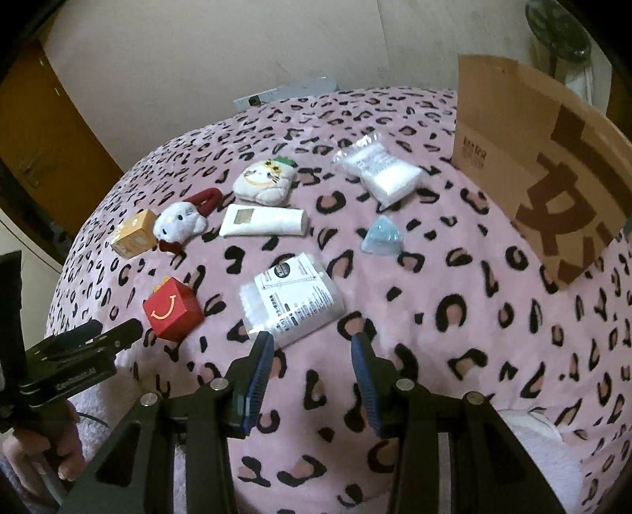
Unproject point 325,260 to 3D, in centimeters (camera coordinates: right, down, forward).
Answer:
(1.5, -1.3, 24.0)

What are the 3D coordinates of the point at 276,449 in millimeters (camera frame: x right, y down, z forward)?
(-29, 147, 164)

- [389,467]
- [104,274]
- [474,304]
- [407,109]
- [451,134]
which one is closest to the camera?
[389,467]

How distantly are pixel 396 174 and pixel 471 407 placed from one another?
0.24 m

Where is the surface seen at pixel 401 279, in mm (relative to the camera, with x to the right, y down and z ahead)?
(84, 5, 216)

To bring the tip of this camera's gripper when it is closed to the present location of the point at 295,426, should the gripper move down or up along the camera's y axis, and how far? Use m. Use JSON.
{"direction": "down", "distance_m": 0.089}

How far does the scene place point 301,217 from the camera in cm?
25.2

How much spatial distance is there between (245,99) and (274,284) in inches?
50.26

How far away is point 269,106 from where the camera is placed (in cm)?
51.6

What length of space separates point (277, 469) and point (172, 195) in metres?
0.44

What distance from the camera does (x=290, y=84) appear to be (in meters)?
0.89

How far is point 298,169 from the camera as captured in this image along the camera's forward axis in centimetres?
31.8

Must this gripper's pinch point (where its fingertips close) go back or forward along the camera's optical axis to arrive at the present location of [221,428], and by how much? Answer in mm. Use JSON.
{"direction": "back", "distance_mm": 69}

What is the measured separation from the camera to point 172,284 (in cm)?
22.6

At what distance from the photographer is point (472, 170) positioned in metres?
0.24

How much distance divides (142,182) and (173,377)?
55.2cm

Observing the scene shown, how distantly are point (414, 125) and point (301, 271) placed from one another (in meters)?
0.34

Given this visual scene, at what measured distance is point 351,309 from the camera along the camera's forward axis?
0.694ft

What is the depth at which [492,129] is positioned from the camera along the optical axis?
169 millimetres

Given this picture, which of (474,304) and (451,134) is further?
(451,134)

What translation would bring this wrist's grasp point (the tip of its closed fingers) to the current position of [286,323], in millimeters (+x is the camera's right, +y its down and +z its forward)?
(-19, 1, 54)

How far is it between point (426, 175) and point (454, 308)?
0.577 ft

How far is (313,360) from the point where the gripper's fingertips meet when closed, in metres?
0.08

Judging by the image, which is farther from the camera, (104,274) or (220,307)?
(104,274)

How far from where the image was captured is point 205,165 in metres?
0.41

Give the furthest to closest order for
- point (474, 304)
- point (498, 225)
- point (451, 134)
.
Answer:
point (451, 134)
point (498, 225)
point (474, 304)

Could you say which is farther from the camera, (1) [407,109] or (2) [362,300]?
(1) [407,109]
